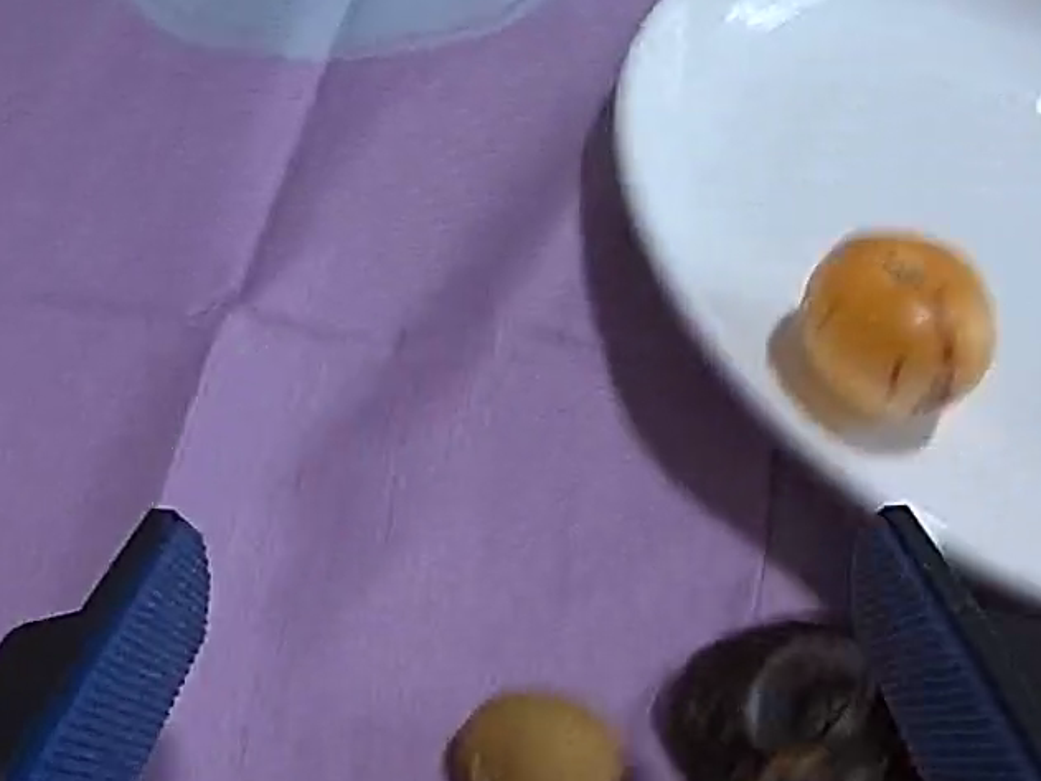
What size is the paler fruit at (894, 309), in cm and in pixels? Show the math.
Actual span ~ 4.3 cm
Opposite edges: (894, 231), (894, 428)
Span in the image = 428 - 231 = 197 px
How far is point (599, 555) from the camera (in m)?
0.207
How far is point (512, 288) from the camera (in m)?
0.254
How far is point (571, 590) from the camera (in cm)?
20.1
